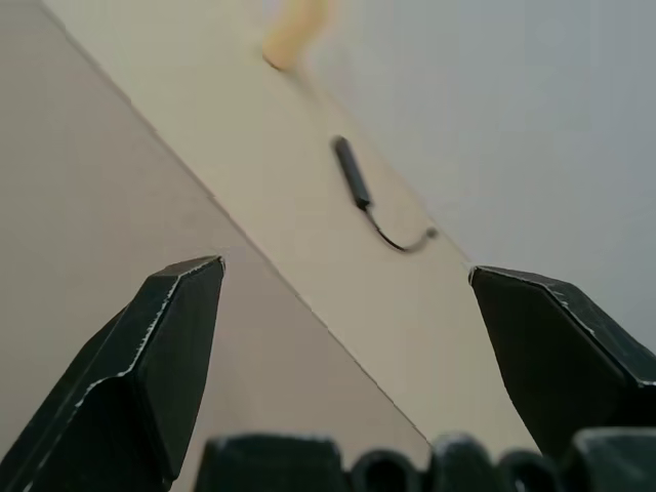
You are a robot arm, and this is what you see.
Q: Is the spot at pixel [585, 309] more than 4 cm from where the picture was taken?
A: yes
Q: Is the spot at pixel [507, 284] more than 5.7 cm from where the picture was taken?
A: yes
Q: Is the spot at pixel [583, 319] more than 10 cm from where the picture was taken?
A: no
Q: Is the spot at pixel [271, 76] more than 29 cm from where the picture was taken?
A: yes
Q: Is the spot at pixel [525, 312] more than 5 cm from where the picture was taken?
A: yes
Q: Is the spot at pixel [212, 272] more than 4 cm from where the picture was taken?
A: yes
